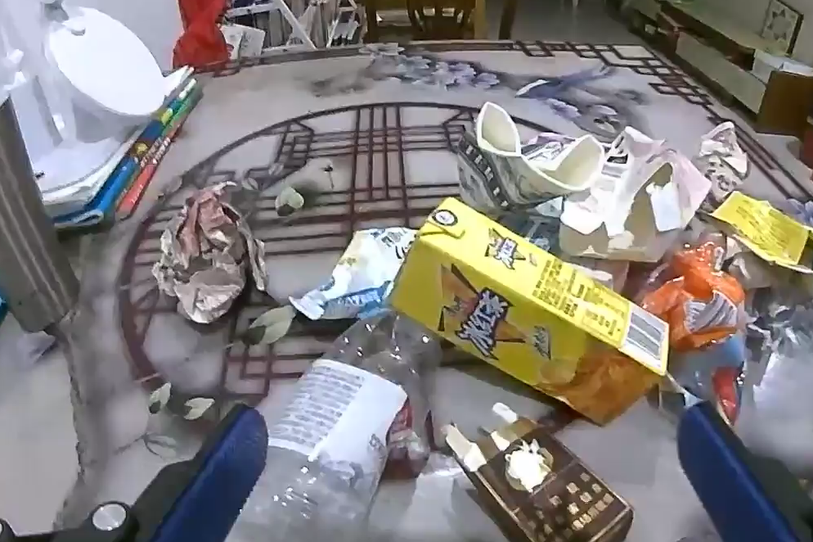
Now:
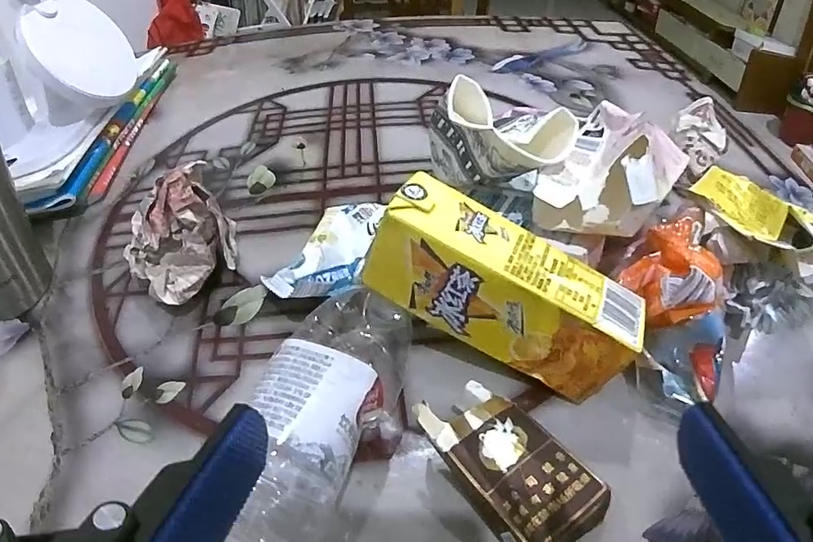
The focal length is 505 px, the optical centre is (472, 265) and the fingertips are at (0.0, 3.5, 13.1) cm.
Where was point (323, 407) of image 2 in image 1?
[354, 426]
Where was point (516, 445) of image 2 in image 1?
[542, 466]
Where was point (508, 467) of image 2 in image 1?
[533, 486]
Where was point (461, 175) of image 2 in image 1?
[489, 201]
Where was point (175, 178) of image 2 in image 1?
[206, 199]
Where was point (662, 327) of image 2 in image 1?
[685, 350]
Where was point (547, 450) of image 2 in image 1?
[572, 471]
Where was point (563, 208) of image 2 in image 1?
[590, 234]
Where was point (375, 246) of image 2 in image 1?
[404, 270]
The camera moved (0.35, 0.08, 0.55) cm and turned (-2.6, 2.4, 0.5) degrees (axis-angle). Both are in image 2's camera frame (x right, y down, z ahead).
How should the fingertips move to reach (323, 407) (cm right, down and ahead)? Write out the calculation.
Same point in image 1: (354, 426)
Lens distortion: too large to triangulate
Estimated depth ≈ 18.6 cm
Right of the camera ≈ -5.8 cm
Down from the camera ≈ 5.6 cm
Offset = (right, down, depth) − fingertips = (-5.8, 5.6, 18.6) − (0.0, 3.5, 13.1) = (-5.8, 2.1, 5.5) cm
Between the fingers? no
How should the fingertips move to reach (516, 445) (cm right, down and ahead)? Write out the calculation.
Same point in image 1: (542, 466)
Lens distortion: small
With the camera's turn undone = (542, 466) rotated by (2.6, -2.4, -0.5) degrees = (521, 438)
Parallax in y = 438 − 445 = -7 px, too small to triangulate
Estimated depth ≈ 20.9 cm
Right of the camera ≈ 1.9 cm
Down from the camera ≈ 7.9 cm
Offset = (right, down, depth) − fingertips = (1.9, 7.9, 20.9) − (0.0, 3.5, 13.1) = (1.9, 4.4, 7.8) cm
Between the fingers? no
